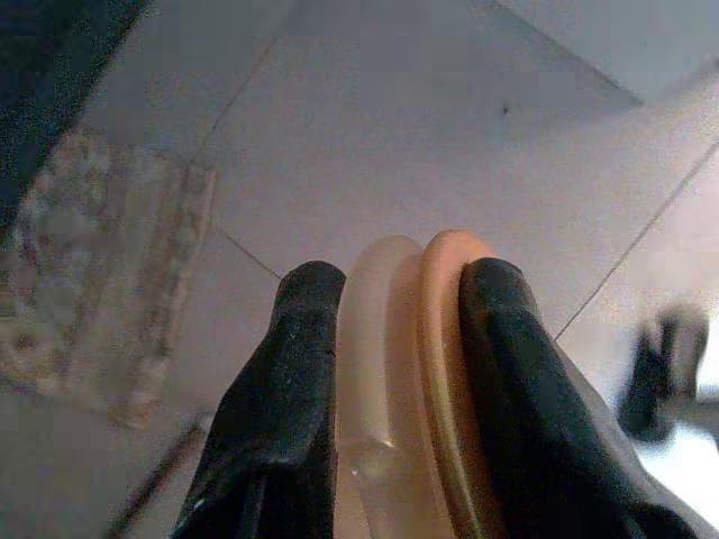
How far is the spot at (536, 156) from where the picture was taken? 0.613 metres
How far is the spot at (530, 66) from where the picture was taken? 0.604 metres
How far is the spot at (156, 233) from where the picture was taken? 0.653 metres
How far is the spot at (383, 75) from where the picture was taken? 0.632 metres
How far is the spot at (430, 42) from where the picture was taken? 0.621 metres
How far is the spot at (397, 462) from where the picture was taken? 0.064 metres
